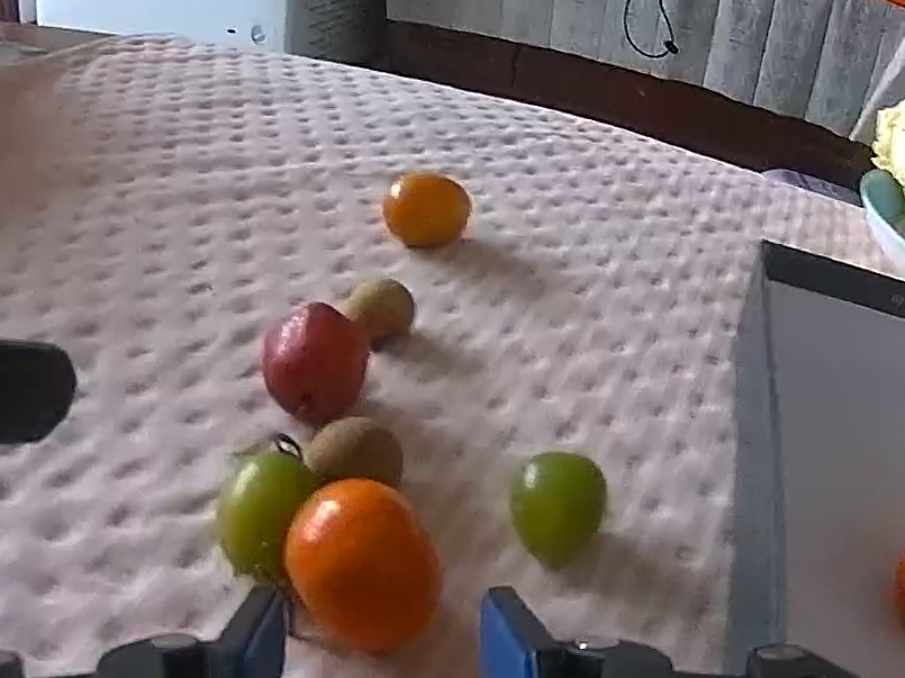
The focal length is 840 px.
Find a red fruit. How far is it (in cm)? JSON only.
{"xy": [314, 358], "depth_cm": 25.2}
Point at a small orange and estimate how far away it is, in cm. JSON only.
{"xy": [364, 571], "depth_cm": 18.0}
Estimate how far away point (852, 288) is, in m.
0.29
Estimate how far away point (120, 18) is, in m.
1.87
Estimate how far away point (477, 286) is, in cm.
33.6
